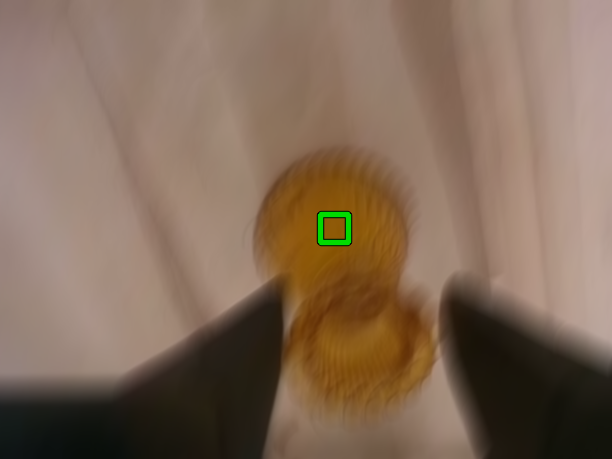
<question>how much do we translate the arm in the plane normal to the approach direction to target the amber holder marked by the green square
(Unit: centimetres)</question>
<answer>0.8 cm left, 0.4 cm up</answer>
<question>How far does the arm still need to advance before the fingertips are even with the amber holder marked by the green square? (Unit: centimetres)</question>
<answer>4.6 cm</answer>
